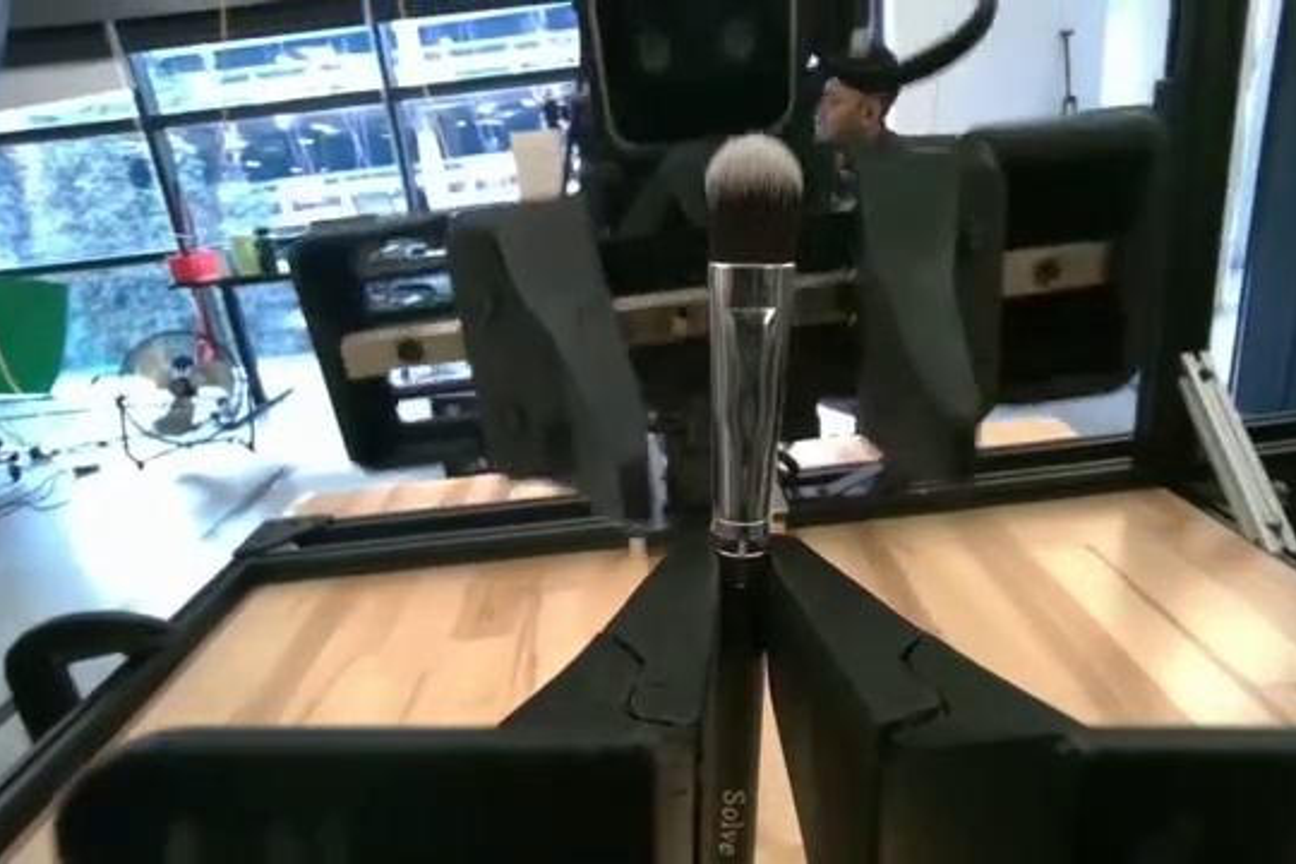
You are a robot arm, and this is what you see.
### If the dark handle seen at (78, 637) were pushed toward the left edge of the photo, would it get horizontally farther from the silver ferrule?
yes

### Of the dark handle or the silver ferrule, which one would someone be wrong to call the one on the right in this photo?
the dark handle

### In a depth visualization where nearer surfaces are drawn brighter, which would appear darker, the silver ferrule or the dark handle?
the dark handle

